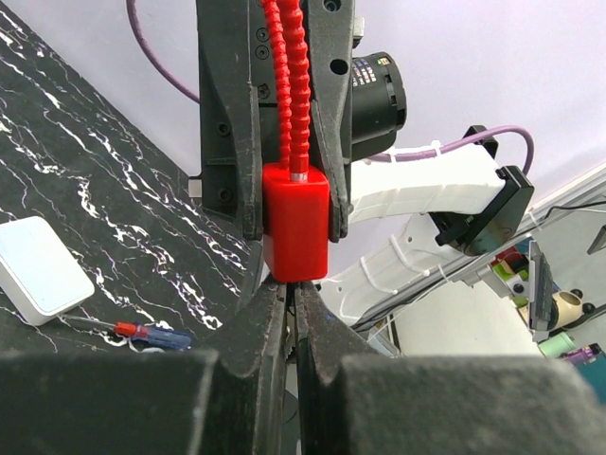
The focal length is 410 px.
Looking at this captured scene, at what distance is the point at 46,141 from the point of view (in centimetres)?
53.5

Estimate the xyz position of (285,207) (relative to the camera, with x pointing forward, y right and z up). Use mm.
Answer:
(115, -5, 6)

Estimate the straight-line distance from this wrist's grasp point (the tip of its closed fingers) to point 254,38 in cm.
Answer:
11.4

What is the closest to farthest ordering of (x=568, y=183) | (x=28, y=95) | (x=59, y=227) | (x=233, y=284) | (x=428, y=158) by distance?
1. (x=428, y=158)
2. (x=59, y=227)
3. (x=28, y=95)
4. (x=233, y=284)
5. (x=568, y=183)

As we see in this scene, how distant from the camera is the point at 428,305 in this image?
328.1 centimetres

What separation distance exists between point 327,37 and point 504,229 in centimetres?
35.6

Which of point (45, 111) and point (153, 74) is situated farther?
point (153, 74)

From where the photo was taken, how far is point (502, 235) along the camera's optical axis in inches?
18.03

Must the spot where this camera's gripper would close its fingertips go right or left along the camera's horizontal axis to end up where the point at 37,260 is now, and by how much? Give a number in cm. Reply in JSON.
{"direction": "left", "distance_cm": 26.0}

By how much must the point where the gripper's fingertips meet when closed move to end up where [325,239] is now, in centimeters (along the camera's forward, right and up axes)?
(-2.7, 1.2, 1.6)

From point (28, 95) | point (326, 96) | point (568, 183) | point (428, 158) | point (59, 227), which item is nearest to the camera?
point (326, 96)

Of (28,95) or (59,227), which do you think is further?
(28,95)

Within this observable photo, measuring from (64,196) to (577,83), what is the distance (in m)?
0.831

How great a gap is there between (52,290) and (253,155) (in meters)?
0.361

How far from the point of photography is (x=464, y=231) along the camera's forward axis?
1.504 feet

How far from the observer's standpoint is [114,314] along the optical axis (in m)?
0.464

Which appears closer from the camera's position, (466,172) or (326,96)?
(326,96)

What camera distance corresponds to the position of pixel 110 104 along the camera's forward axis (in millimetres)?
700

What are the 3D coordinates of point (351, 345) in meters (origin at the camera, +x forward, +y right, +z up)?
(0.080, 0.010, -0.023)

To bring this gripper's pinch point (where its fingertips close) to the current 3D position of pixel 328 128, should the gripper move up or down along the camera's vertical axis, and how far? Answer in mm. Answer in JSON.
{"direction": "up", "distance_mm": 54}

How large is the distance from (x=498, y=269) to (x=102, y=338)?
2.668 ft

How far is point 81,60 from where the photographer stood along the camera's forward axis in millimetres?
693

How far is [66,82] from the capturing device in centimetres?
63.8

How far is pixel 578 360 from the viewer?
2449mm

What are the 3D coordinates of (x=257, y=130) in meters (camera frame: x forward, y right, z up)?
(0.145, -0.016, 0.034)

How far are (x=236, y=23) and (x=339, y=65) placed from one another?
0.046 m

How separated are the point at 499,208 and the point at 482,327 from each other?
2764mm
